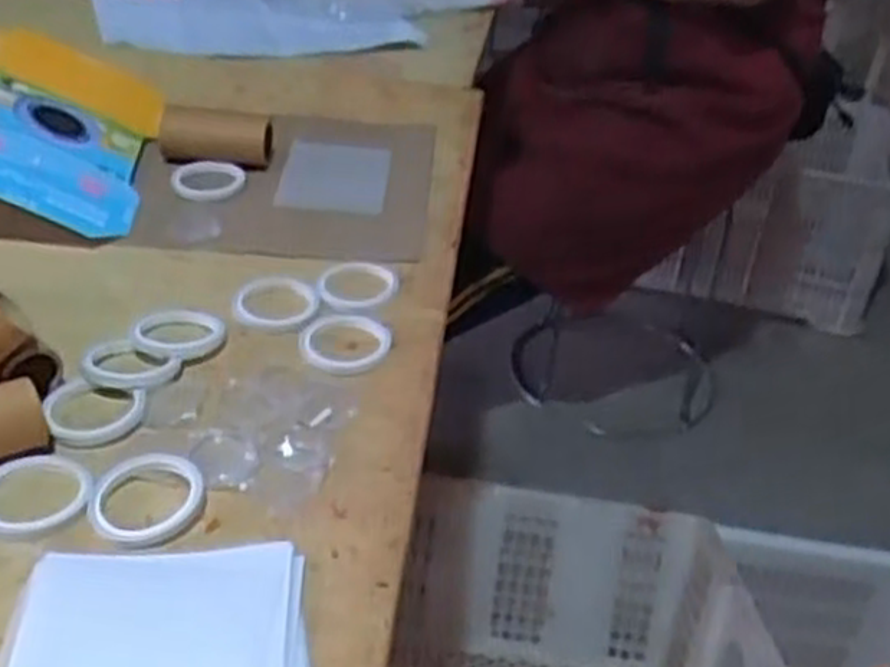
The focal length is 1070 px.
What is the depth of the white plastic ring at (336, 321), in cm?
55.5
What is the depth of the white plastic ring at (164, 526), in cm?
45.5
